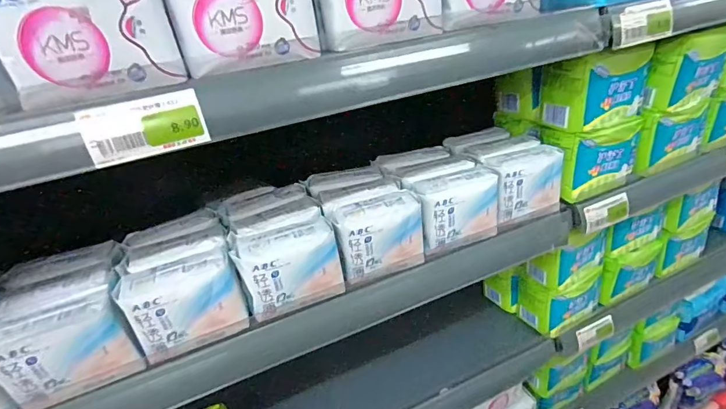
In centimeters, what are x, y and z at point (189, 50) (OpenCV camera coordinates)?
(-13.2, -11.8, 32.2)

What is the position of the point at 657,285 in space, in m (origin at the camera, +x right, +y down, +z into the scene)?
(0.555, 0.153, 0.747)

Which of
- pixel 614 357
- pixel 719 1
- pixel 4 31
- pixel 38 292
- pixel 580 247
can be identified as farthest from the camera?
pixel 614 357

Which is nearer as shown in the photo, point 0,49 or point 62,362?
point 0,49

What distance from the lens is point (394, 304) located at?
49.1cm

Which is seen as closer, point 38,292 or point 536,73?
point 38,292

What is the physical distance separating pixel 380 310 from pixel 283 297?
12.2cm

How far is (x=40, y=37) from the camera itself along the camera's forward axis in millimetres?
276

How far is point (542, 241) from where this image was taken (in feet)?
1.75

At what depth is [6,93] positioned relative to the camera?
295 mm

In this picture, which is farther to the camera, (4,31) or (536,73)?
(536,73)

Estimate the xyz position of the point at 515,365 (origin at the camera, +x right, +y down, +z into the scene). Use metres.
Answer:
(0.249, 0.262, 0.649)

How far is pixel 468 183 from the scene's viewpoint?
1.557 feet

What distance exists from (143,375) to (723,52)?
0.79 m

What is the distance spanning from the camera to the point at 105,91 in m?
0.30

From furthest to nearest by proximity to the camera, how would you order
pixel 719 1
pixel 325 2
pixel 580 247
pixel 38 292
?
1. pixel 580 247
2. pixel 719 1
3. pixel 38 292
4. pixel 325 2

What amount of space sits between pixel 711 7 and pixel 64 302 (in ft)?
2.50

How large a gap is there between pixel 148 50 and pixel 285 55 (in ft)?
0.32

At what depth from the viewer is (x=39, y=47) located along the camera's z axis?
0.910 ft

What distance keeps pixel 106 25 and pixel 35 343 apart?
0.27m

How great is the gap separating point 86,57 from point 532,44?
1.250 feet

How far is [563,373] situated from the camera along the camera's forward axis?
2.386 feet

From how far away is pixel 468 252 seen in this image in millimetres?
512
